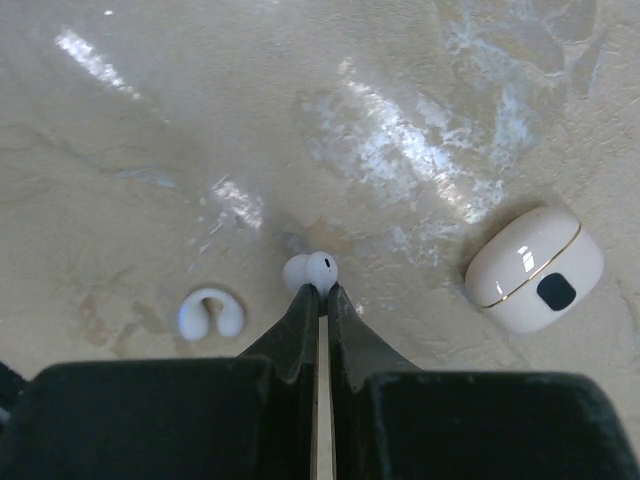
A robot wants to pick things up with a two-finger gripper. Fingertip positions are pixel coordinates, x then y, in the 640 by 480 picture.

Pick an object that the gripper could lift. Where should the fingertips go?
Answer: [[451, 293], [588, 217]]

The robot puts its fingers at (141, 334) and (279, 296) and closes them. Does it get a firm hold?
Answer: No

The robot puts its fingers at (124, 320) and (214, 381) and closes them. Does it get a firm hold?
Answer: No

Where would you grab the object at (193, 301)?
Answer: [[156, 261], [257, 364]]

